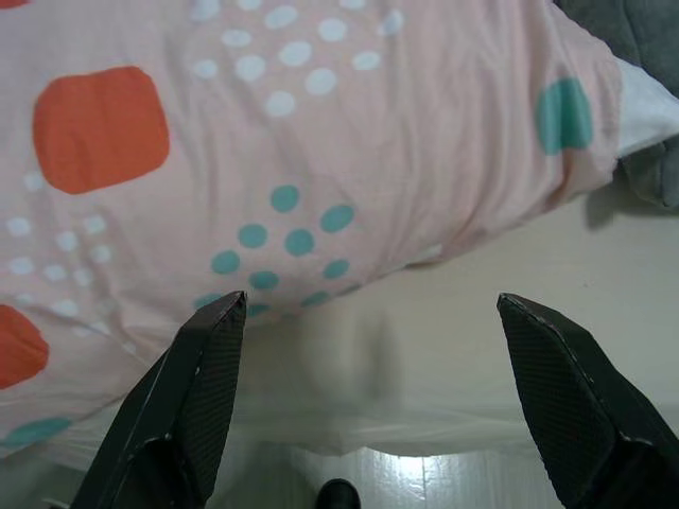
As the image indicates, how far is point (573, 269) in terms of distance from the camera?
326 mm

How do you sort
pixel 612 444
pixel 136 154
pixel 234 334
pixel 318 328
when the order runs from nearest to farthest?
pixel 612 444, pixel 234 334, pixel 136 154, pixel 318 328

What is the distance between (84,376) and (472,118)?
0.233 meters

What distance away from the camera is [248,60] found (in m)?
0.210

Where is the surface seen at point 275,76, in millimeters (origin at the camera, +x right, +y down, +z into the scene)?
(-32, -85, 209)

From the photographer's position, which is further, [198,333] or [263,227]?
[263,227]

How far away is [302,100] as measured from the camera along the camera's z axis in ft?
0.683

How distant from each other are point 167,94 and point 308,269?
0.110 meters

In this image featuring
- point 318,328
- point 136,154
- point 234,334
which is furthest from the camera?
point 318,328

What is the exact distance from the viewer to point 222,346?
0.091 metres

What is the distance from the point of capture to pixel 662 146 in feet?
0.898

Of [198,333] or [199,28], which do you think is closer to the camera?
[198,333]

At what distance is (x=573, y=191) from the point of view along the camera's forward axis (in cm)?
23.5

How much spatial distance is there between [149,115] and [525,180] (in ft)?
0.627

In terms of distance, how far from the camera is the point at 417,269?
1.025ft

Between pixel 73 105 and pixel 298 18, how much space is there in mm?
116

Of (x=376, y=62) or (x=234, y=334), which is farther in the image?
(x=376, y=62)

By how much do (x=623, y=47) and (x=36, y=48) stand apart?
36.2cm

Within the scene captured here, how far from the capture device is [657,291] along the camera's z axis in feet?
1.066

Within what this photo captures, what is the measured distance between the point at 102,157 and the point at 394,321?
20.4 centimetres

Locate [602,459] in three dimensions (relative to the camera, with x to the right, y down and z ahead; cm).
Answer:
(4.2, 3.4, 6.9)

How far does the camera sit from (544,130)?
0.720ft

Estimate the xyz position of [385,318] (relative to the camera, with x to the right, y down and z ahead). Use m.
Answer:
(0.032, 0.048, 0.303)
